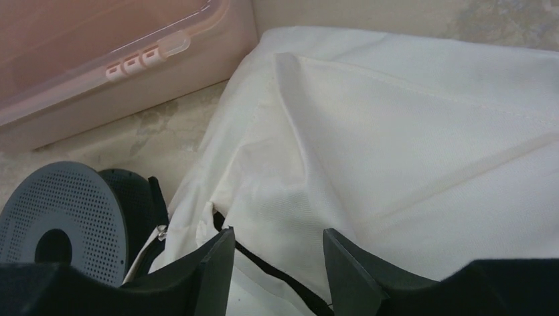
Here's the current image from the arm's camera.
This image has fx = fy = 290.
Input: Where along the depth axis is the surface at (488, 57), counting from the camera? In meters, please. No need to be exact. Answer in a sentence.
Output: The surface at (488, 57) appears at a camera distance of 0.17 metres.
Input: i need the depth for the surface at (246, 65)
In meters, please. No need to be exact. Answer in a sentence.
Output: The surface at (246, 65) is at a depth of 0.27 metres.
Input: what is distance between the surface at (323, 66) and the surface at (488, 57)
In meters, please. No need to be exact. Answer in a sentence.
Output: The 3D distance between the surface at (323, 66) and the surface at (488, 57) comes to 0.10 metres.
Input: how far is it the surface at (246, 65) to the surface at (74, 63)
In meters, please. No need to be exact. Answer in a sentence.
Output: Measured point to point, the surface at (246, 65) and the surface at (74, 63) are 0.14 metres apart.
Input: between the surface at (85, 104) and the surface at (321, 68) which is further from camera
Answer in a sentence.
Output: Given the surface at (85, 104) and the surface at (321, 68), the farther one from the lens is the surface at (85, 104).
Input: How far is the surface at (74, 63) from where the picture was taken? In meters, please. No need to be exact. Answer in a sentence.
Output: In camera coordinates, the surface at (74, 63) has a depth of 0.25 metres.
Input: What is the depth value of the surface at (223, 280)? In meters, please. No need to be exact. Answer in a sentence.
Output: In this image, the depth of the surface at (223, 280) is roughly 0.11 metres.
